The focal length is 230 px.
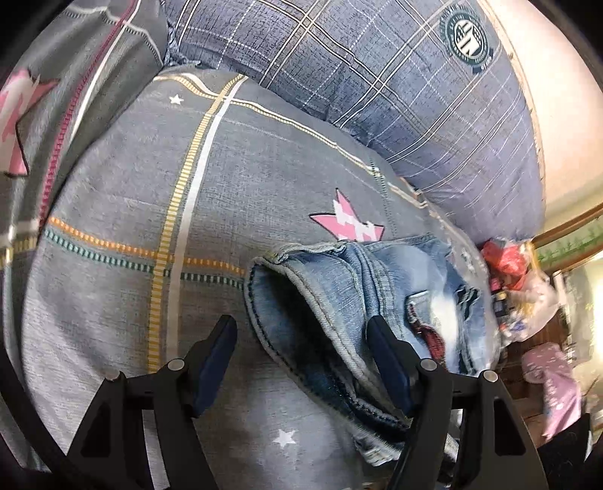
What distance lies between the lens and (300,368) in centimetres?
12.0

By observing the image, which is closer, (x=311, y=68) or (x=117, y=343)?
(x=117, y=343)

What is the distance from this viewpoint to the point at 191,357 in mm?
77

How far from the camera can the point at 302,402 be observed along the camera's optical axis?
0.434 ft

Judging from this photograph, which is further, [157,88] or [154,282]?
[157,88]

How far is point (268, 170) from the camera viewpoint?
0.635 feet

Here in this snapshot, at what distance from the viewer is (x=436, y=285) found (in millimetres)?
228

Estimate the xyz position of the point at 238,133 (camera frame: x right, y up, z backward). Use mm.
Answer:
(-59, 119, -193)

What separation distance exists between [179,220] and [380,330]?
0.134m

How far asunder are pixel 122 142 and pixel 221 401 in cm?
19.8

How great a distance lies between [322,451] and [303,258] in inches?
5.43

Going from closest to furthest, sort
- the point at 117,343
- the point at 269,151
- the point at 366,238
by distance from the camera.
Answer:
the point at 117,343 → the point at 269,151 → the point at 366,238

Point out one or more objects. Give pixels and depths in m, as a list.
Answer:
- jeans (362, 287): 0.128 m
- blue plaid pillow (415, 97): 0.289 m
- bed (264, 169): 0.191 m

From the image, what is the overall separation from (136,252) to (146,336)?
5.0 centimetres

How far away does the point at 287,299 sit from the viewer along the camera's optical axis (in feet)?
0.419

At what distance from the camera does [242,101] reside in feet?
0.717

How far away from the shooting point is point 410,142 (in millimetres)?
366

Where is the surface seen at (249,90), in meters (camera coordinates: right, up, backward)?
(-0.066, 0.217, -0.236)
